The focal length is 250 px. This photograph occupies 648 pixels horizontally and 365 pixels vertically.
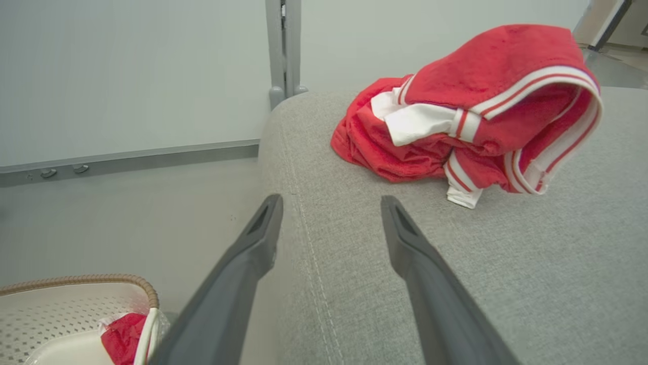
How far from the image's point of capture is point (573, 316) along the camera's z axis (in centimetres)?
14.4

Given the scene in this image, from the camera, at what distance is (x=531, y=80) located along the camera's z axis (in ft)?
0.499

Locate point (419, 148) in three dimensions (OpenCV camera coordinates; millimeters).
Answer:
(85, -29, 219)

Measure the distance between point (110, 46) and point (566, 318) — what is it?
78.8 centimetres

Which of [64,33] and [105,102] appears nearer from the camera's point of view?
[64,33]

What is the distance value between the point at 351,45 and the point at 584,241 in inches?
24.16

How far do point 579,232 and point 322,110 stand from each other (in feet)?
0.958

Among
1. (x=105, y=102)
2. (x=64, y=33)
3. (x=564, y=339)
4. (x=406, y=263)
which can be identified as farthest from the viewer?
(x=105, y=102)

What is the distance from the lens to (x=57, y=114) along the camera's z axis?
0.551 m

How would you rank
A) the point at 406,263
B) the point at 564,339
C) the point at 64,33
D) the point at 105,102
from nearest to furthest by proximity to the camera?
the point at 406,263
the point at 564,339
the point at 64,33
the point at 105,102

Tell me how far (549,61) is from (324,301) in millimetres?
218

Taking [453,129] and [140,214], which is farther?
[140,214]

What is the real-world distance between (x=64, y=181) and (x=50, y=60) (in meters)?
0.354

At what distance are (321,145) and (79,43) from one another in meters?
0.588

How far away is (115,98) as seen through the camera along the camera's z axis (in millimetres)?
567

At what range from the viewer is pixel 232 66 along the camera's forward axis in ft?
1.956

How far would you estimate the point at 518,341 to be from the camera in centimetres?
13.7

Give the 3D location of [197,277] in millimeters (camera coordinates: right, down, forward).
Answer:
(-257, 196, 502)

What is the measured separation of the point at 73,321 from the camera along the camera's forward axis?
1.202 ft

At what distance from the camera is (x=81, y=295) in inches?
13.68

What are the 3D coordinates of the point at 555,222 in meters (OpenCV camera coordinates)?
(0.189, 0.033, 0.197)

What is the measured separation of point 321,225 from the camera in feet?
0.714
